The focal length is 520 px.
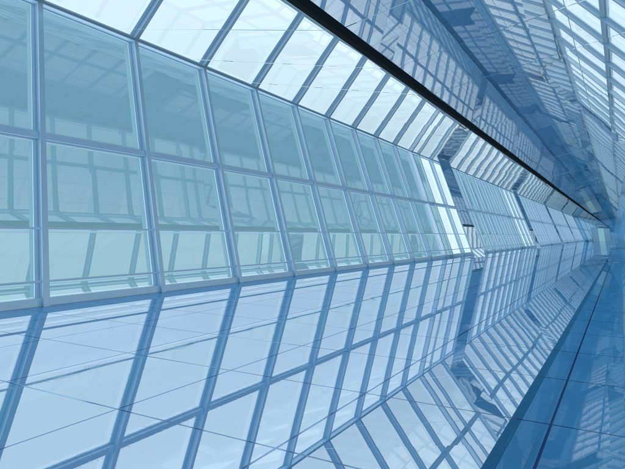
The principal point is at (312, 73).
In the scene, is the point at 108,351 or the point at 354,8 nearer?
the point at 108,351

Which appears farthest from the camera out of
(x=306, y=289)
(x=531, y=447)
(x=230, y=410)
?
(x=306, y=289)

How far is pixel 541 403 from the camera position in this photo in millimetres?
2898

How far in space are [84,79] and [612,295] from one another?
56.6 m

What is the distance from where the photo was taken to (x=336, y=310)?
250 inches

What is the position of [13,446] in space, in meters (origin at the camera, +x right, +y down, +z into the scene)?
(-1.31, 1.63, 2.26)

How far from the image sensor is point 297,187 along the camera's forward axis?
39.7 m

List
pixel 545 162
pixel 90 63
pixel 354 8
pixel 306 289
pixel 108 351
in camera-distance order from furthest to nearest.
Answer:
pixel 90 63
pixel 545 162
pixel 306 289
pixel 354 8
pixel 108 351

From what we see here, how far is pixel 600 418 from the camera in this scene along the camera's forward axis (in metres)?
2.68

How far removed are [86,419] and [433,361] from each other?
2.43 metres

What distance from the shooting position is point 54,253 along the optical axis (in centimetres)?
5148

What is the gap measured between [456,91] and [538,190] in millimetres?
28628

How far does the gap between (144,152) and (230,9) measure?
11.9 ft

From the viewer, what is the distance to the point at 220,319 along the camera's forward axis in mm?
5595

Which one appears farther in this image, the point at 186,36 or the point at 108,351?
the point at 186,36

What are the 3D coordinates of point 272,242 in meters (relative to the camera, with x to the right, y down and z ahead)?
(-3.06, 12.89, 39.49)

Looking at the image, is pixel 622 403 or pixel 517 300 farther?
pixel 517 300

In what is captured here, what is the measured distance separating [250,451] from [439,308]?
4.93 meters

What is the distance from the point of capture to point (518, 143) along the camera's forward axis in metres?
16.2

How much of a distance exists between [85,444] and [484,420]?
1.92 m

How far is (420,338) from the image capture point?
15.4 ft

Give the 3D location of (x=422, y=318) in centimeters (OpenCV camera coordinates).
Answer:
(123, 275, 581)

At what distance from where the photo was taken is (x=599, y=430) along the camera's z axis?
251 centimetres
